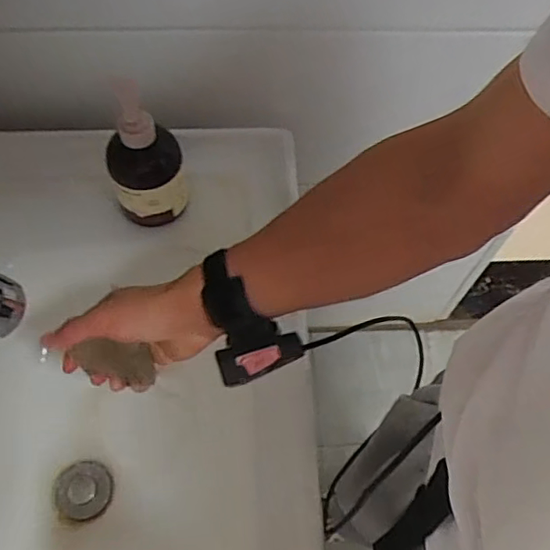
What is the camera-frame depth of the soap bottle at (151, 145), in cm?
60.8
